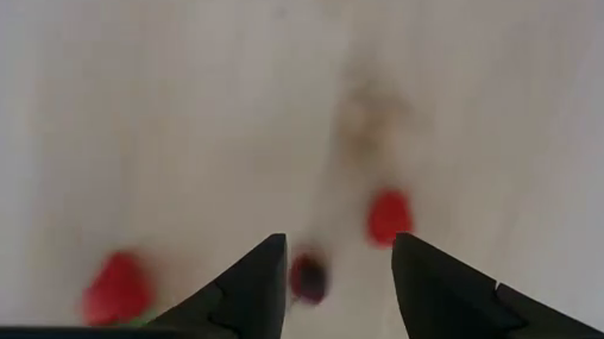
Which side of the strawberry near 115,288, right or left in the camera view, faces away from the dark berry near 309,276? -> Left
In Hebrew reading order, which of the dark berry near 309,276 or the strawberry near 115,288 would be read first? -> The dark berry
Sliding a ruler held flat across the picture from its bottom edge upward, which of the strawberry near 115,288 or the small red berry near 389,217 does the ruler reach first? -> The strawberry
